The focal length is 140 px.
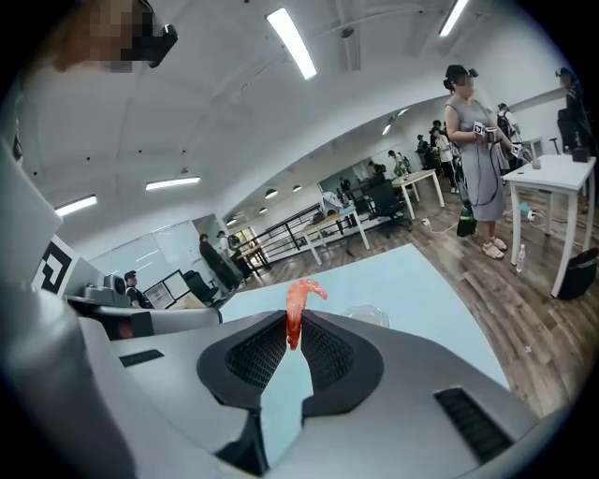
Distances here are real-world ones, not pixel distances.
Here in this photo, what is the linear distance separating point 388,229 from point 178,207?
501.4 cm

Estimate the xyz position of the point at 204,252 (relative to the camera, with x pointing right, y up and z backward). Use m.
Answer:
(-2.340, -0.301, -3.171)

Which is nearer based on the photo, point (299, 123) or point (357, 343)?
point (357, 343)

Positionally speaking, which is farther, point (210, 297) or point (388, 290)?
point (210, 297)

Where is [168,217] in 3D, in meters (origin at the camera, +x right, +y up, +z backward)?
(-3.272, 0.575, -2.838)

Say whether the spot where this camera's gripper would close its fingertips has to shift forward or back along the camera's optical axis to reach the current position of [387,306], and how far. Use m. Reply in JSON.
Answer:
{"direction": "forward", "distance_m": 0.220}

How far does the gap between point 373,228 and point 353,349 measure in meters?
3.161

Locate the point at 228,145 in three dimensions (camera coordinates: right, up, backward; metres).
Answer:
(-1.812, 2.488, -3.095)

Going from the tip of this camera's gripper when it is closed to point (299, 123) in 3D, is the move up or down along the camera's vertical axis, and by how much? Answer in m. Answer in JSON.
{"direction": "up", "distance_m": 2.632}

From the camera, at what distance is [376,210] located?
7.879 ft

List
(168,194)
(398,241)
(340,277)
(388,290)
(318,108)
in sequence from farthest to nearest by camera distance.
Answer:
(168,194) → (318,108) → (398,241) → (340,277) → (388,290)

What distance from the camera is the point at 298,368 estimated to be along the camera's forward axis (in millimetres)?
280

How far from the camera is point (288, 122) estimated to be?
2.631 meters

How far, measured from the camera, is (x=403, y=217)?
7.910 feet

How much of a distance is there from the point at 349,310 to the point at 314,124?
3.513 m

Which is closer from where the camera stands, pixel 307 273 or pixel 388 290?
pixel 388 290

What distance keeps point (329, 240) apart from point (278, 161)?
228.8 cm

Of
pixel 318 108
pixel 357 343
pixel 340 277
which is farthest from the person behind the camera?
pixel 318 108

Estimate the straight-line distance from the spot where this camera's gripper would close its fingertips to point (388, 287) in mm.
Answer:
410

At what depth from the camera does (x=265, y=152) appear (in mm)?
3074

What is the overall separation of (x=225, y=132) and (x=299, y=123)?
5.699ft

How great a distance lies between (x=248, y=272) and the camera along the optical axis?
12.732 ft

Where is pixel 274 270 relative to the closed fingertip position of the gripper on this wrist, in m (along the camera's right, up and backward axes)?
(-0.574, -0.717, -3.360)

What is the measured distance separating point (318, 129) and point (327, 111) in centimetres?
44.1

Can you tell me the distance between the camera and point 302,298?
107 mm

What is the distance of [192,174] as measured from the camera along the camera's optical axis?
3280 mm

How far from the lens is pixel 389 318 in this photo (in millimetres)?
289
